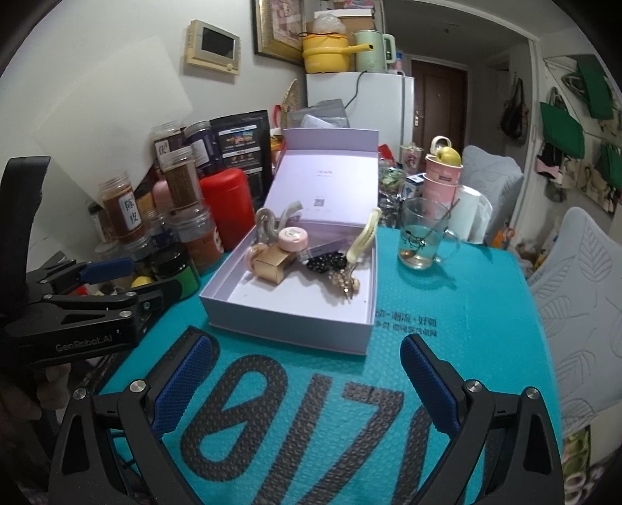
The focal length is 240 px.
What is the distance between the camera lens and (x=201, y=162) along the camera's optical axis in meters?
0.416

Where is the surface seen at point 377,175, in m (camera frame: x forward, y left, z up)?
(0.461, -0.149, 0.188)

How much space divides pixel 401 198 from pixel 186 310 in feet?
2.095

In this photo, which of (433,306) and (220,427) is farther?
(433,306)

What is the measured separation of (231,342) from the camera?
29.9 cm

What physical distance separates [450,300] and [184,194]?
47.3 cm

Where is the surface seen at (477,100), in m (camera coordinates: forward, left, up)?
(2.052, -2.371, 2.279)

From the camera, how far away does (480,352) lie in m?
0.249

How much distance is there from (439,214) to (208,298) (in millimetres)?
396

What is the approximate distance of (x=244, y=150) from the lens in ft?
1.578

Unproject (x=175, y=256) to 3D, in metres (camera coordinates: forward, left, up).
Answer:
(0.334, 0.204, 0.014)

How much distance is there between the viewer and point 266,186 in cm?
53.8

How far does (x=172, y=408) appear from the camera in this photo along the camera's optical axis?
6.5cm

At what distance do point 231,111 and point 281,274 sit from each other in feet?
2.006

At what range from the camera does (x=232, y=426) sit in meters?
0.206

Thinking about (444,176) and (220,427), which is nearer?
(220,427)

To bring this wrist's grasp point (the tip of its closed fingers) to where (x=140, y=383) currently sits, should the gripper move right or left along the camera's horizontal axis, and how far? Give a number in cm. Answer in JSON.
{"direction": "left", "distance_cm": 6.3}

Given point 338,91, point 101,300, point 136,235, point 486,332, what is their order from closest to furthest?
1. point 101,300
2. point 486,332
3. point 136,235
4. point 338,91

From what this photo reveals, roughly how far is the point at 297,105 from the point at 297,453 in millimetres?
983

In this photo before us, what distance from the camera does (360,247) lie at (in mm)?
395

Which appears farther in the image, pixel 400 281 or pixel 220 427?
pixel 400 281

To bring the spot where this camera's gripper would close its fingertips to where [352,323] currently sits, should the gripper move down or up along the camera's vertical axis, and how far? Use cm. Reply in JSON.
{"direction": "down", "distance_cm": 2.6}

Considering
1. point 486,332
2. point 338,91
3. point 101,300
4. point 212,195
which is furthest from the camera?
point 338,91

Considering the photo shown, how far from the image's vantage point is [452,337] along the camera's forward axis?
27.8 centimetres

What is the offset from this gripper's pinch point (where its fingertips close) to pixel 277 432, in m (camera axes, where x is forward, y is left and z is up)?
(0.073, 0.031, -0.136)

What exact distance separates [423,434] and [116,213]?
0.516m

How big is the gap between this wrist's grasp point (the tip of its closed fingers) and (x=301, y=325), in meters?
0.141
